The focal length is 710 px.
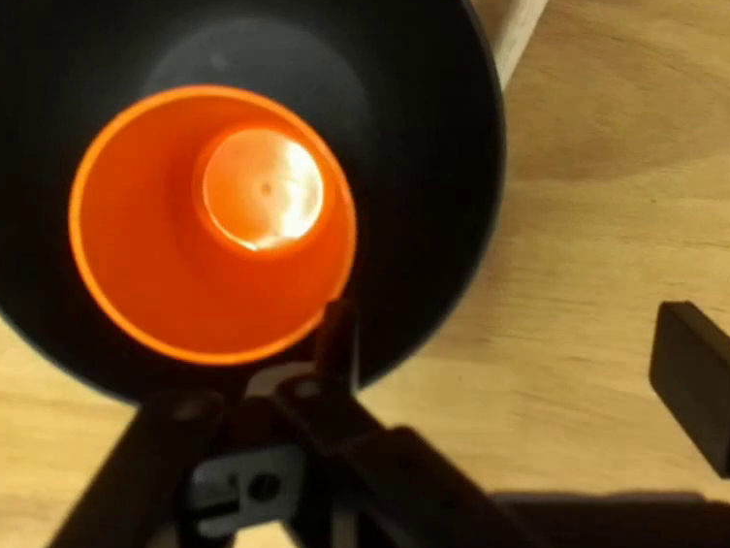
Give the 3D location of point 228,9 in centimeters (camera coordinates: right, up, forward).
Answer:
(-4.9, 9.4, 25.3)

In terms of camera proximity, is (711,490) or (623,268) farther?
(711,490)

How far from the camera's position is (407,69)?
9.27 inches

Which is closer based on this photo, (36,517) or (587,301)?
(587,301)

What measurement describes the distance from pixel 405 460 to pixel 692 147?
8.77 inches

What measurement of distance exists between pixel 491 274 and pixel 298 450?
18.3 centimetres

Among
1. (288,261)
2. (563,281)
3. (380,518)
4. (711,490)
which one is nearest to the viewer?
(380,518)

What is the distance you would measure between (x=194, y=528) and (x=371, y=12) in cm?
18.1

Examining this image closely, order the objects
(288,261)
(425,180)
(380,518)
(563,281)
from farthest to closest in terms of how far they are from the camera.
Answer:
1. (563,281)
2. (288,261)
3. (425,180)
4. (380,518)

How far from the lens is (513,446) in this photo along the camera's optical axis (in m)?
0.302

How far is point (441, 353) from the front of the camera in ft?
0.961

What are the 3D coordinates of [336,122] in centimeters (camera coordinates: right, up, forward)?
(-1.0, 5.6, 26.4)

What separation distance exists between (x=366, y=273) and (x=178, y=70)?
0.102 meters

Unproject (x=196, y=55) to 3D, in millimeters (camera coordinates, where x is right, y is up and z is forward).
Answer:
(-62, 80, 260)

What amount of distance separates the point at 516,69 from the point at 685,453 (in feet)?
0.575

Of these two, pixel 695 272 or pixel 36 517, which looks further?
pixel 36 517

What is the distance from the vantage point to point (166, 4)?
0.810 feet

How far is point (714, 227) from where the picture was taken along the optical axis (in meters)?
0.275

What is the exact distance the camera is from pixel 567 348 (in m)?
0.290

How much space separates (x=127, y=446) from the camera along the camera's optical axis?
0.105 m

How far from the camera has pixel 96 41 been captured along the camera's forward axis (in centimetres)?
24.1

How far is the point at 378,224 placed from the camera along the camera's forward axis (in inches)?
10.14

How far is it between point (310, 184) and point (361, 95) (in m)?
0.037
